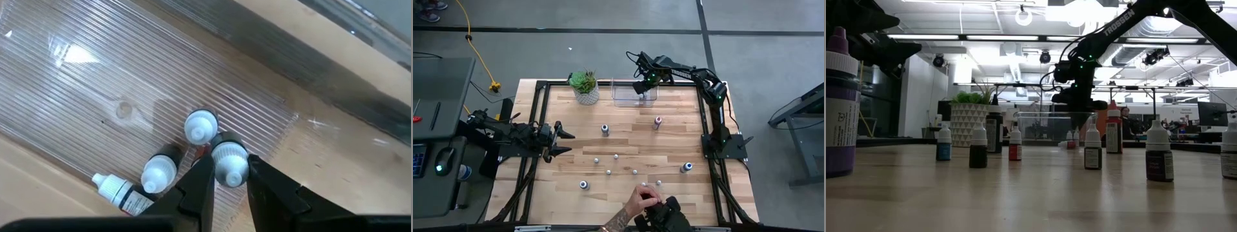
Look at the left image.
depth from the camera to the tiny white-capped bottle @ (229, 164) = 9.7 cm
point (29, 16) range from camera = 16.3 cm
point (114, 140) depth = 17.1 cm
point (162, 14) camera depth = 15.7 cm
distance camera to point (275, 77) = 15.8 cm
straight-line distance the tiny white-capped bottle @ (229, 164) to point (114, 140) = 10.4 cm
